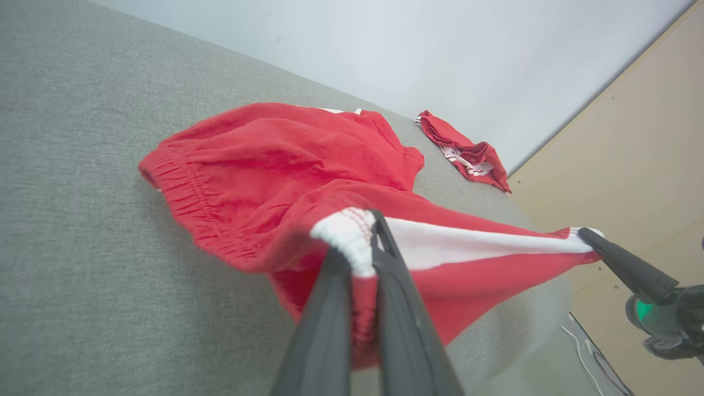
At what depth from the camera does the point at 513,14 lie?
716mm

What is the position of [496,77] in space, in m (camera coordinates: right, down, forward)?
(0.478, -0.439, 0.867)

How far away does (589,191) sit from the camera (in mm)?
1004

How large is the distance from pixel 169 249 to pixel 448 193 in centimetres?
35.7

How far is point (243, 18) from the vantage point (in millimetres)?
510

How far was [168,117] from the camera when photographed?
0.209 m

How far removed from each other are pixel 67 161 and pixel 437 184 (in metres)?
0.390

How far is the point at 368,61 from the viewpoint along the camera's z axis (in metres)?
0.673

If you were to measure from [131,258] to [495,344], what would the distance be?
0.317 m

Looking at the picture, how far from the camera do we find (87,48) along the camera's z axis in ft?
0.706

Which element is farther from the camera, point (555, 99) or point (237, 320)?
point (555, 99)

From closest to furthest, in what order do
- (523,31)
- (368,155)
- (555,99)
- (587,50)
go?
(368,155)
(523,31)
(587,50)
(555,99)

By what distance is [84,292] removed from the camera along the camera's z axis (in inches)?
4.83

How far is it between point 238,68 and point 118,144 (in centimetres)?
20.9

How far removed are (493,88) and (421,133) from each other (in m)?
0.547

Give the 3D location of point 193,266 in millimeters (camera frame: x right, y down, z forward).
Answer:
(-96, 35, 157)

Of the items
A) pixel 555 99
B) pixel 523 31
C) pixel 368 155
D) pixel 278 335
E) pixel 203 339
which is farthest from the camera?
pixel 555 99

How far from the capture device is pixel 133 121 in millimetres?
190

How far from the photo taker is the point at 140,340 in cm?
12.6

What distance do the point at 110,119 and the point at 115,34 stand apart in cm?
15.0

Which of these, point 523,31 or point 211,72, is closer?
point 211,72

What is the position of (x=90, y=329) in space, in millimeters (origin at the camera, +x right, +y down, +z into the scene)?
(-125, 57, 117)

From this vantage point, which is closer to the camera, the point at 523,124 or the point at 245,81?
the point at 245,81
